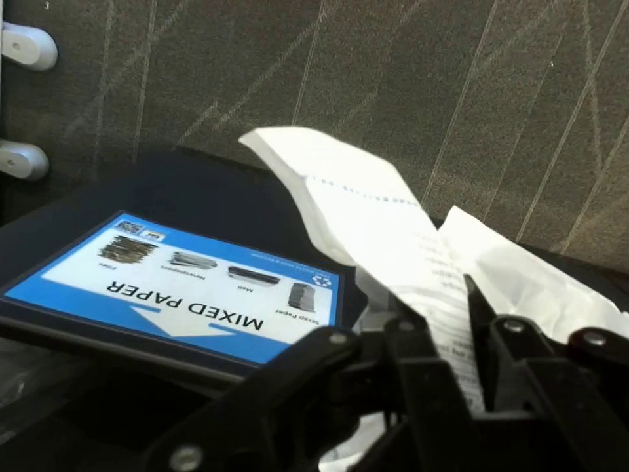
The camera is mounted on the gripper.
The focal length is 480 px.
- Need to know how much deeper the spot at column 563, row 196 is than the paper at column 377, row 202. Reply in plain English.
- Along the depth axis, the spot at column 563, row 196 lies beyond the paper at column 377, row 202 by 0.829m.
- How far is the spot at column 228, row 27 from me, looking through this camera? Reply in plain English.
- The distance from the camera to the spot at column 228, row 27 is 0.935m.
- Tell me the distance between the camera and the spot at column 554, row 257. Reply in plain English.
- The distance from the camera to the spot at column 554, row 257 is 1.001m.
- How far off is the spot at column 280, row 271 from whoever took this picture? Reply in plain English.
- The spot at column 280, row 271 is at a depth of 0.582m.
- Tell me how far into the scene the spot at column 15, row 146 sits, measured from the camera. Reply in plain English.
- Along the camera's viewing axis, the spot at column 15, row 146 is 1.029m out.
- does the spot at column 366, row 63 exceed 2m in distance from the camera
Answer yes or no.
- no
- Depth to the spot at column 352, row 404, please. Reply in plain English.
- The spot at column 352, row 404 appears at a camera distance of 0.119m.
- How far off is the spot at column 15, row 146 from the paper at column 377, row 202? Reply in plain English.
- The distance separating the paper at column 377, row 202 and the spot at column 15, row 146 is roughly 1.088m.
